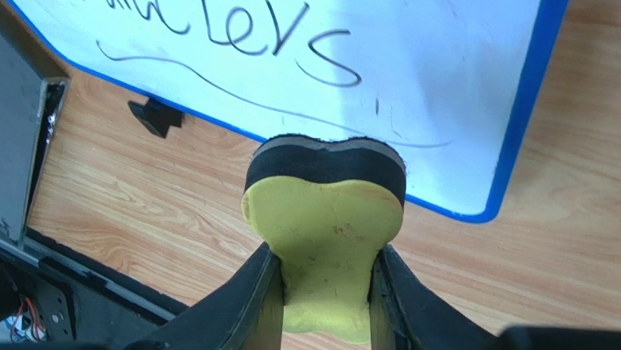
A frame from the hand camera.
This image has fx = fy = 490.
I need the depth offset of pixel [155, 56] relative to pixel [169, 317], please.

-16.7 cm

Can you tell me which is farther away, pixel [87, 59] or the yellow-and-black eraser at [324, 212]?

Pixel [87, 59]

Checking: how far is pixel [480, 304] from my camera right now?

26.2 cm

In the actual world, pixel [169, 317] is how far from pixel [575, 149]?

34.4 cm

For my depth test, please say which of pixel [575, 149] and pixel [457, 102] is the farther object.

Pixel [575, 149]

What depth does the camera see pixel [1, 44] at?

38.3 cm

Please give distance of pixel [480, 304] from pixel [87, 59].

27.6 cm

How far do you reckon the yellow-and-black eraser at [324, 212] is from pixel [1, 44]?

37.8 cm

